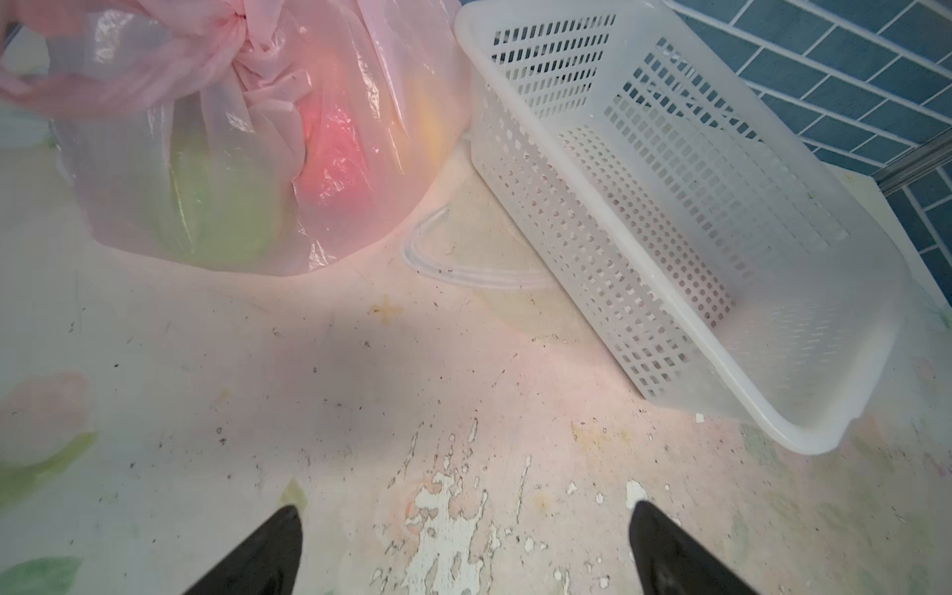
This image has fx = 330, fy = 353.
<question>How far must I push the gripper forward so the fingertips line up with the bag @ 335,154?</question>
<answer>16.7 cm</answer>
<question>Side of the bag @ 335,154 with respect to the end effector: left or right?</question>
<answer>Left</answer>
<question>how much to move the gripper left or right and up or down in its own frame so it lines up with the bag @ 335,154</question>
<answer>8.1 cm left / 7.9 cm up</answer>
